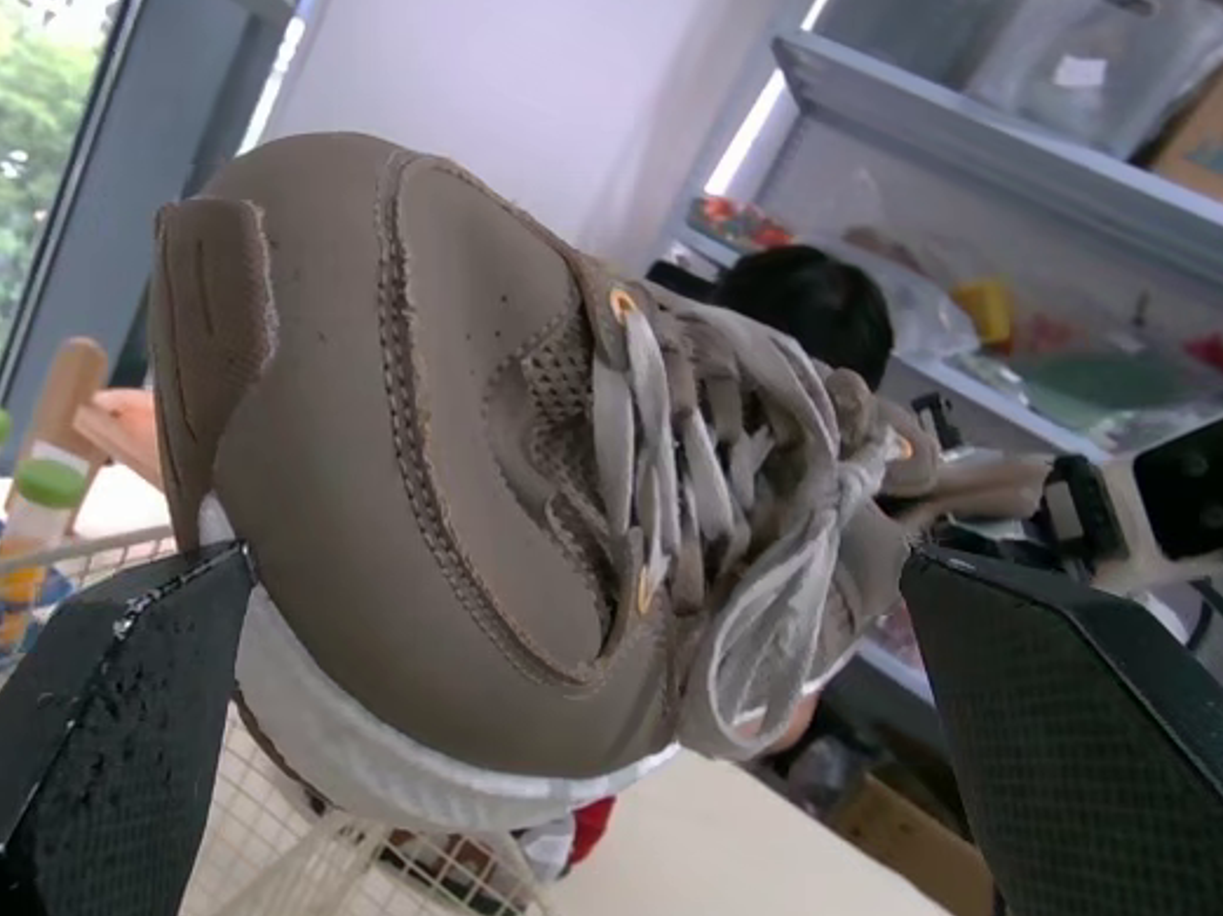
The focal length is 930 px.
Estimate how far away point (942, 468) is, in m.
0.258
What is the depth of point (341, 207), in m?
0.120
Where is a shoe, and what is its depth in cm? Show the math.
Position in the image: (543, 496)
Endpoints: (325, 796), (602, 264)
Size in pixels = √((602 − 325)² + (796 − 264)²) = 600 px
Physical size ≈ 9.3 cm
Distance = focal length × physical size / size in pixels = 930 × 9.3 / 600 = 14.4 cm
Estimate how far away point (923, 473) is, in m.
0.248
